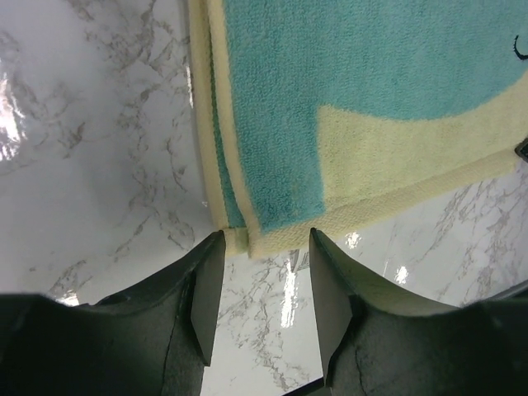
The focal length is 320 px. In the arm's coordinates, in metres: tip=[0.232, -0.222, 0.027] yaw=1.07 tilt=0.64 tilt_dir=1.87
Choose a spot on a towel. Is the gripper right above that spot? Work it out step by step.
Towel: pixel (345, 111)
Going straight down, the gripper lands at: (258, 232)
Gap right in the image ≈ 0.049 m
Gap up in the image ≈ 0.052 m
Image right, in the arm's axes = (cos(yaw), sin(yaw)) = (cos(1.07), sin(1.07)) = (0.480, 0.877)
Image up, in the arm's axes = (-sin(yaw), cos(yaw)) = (-0.877, 0.480)
Move = gap right * image right + gap up * image up = 0.049 * (0.480, 0.877) + 0.052 * (-0.877, 0.480) = (-0.022, 0.068) m
Goal = tip + move = (0.232, -0.222) + (-0.022, 0.068) = (0.210, -0.154) m
Length of the move = sqrt((-0.022)^2 + 0.068^2) = 0.071 m
Lined up (within 0.02 m)? 0.071 >= 0.02, so no
